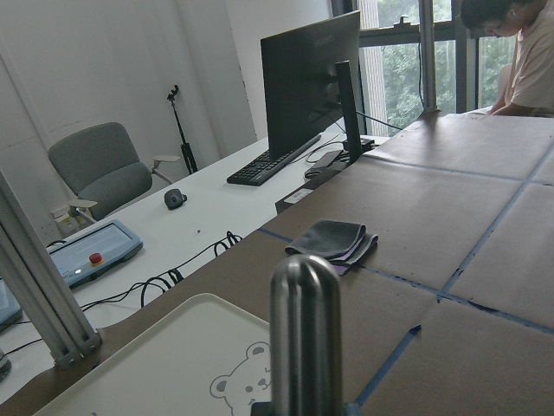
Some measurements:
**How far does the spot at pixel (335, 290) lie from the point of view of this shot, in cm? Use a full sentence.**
From the lens, the spot at pixel (335, 290) is about 11.3 centimeters away.

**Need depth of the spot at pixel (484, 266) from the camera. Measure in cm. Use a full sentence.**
The camera is separated from the spot at pixel (484, 266) by 67.4 centimeters.

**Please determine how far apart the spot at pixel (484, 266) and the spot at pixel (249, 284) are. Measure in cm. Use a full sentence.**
The segment joining the spot at pixel (484, 266) and the spot at pixel (249, 284) has a length of 40.4 centimeters.

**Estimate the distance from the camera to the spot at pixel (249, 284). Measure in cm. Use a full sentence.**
Measured from the camera, the spot at pixel (249, 284) is 73.6 centimeters away.

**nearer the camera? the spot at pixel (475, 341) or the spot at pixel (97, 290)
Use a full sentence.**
In the comparison between the spot at pixel (475, 341) and the spot at pixel (97, 290), the closer to the camera is the spot at pixel (475, 341).

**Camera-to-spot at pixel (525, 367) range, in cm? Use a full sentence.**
The camera's distance to the spot at pixel (525, 367) comes out to 48.5 centimeters.

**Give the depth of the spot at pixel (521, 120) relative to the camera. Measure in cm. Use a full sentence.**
The image puts the spot at pixel (521, 120) at a depth of 134.2 centimeters.

